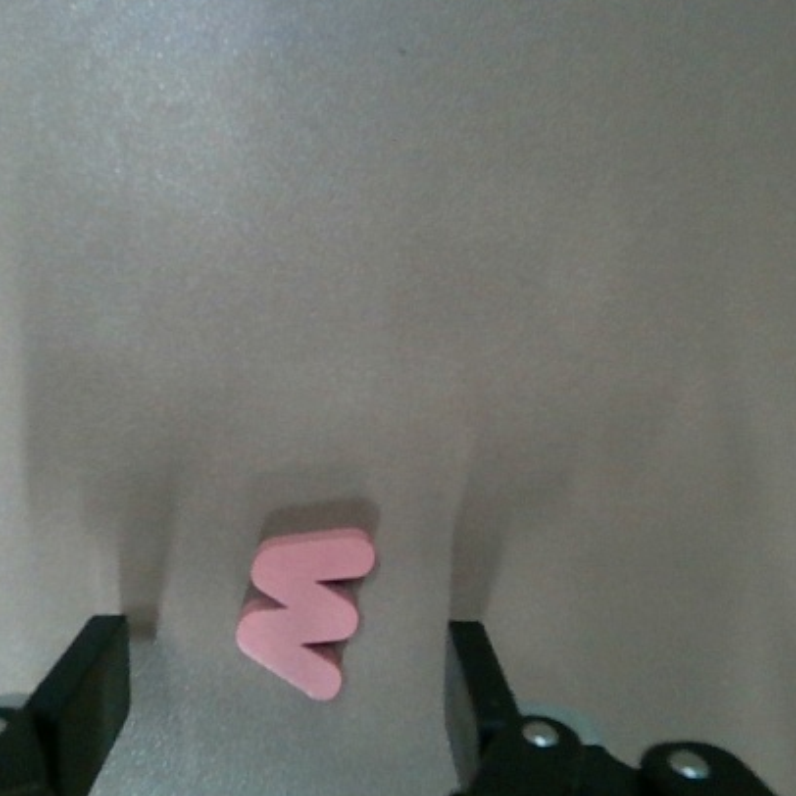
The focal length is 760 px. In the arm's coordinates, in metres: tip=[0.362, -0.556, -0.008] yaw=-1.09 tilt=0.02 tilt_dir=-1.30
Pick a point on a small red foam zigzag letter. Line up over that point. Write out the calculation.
Small red foam zigzag letter: pixel (277, 634)
Where the gripper would land: (285, 674)
Offset right in the picture: about -0.002 m
Offset up in the picture: about 0.012 m
Picture right, in the arm's axes = (cos(yaw), sin(yaw)) = (cos(-1.09), sin(-1.09)) = (0.462, -0.887)
Picture up, in the arm's axes = (-sin(yaw), cos(yaw)) = (0.887, 0.462)
Move = offset right * picture right + offset up * picture up = -0.002 * (0.462, -0.887) + 0.012 * (0.887, 0.462) = (0.010, 0.007) m
Goal = tip + move = (0.362, -0.556) + (0.010, 0.007) = (0.372, -0.549) m
Distance to move = sqrt(0.010^2 + 0.007^2) = 0.012 m
Lined up before moving (within 0.02 m)? 0.012 < 0.02, so yes
